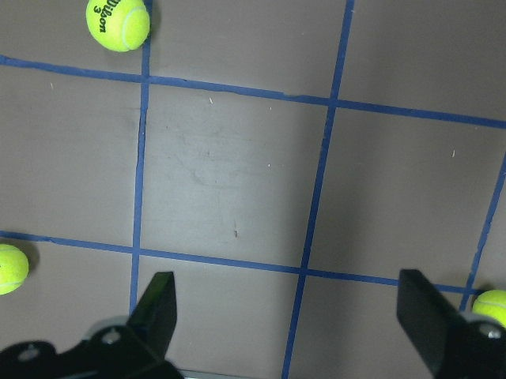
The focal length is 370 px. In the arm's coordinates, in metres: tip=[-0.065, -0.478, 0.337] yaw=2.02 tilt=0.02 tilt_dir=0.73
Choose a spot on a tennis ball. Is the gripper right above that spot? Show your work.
Tennis ball: pixel (118, 23)
Going straight down, the gripper lands at: (272, 161)
Gap right in the image: about -0.161 m
Gap up in the image: about 0.159 m
Image right, in the arm's axes = (cos(yaw), sin(yaw)) = (cos(2.02), sin(2.02)) = (-0.434, 0.901)
Image up, in the arm's axes = (-sin(yaw), cos(yaw)) = (-0.901, -0.434)
Move = gap right * image right + gap up * image up = -0.161 * (-0.434, 0.901) + 0.159 * (-0.901, -0.434) = (-0.073, -0.214) m
New position = tip + move = (-0.065, -0.478) + (-0.073, -0.214) = (-0.138, -0.692) m
Length of the move = sqrt((-0.073)^2 + (-0.214)^2) = 0.226 m
Lined up (within 0.02 m)? 0.226 >= 0.02, so no
